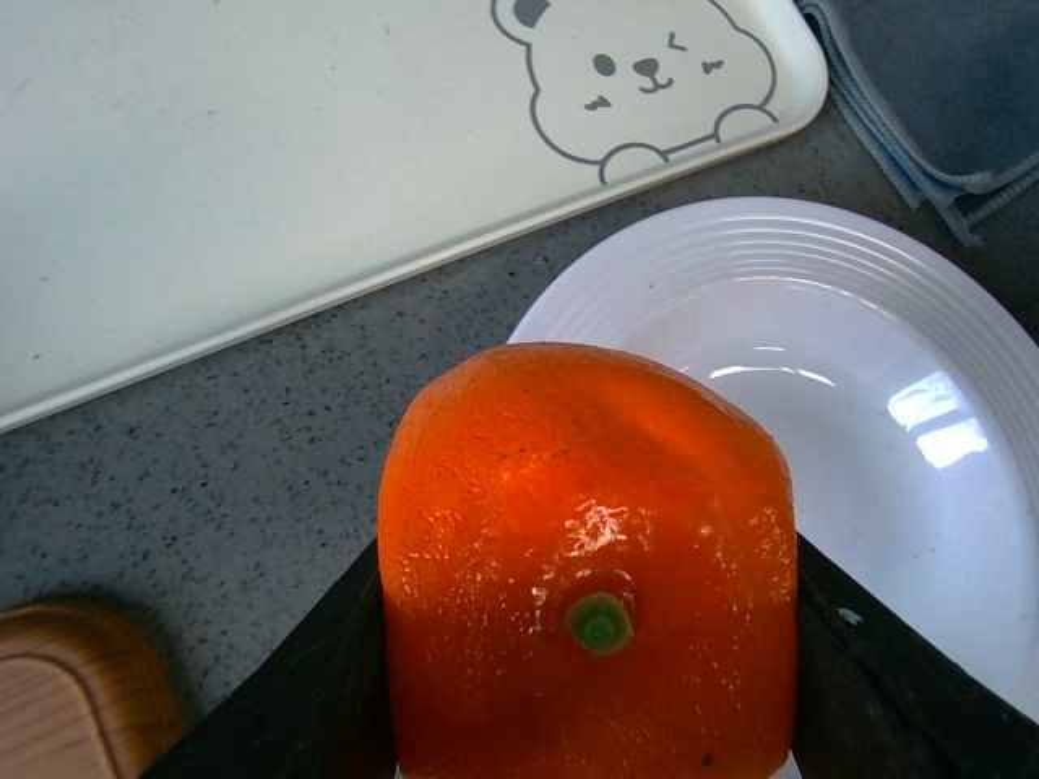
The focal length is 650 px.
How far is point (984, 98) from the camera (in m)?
0.289
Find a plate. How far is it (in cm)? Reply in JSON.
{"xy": [882, 365], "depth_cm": 23.1}
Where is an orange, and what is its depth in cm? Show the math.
Pixel: (590, 542)
Edges: (380, 561), (796, 561)
Apparent size = 796 - 380 = 416 px
Actual size ≈ 5.2 cm
Depth = focal length · actual size / apparent size = 650 · 5.2 / 416 = 8.1 cm
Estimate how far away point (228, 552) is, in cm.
20.6
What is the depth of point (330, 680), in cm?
6.5
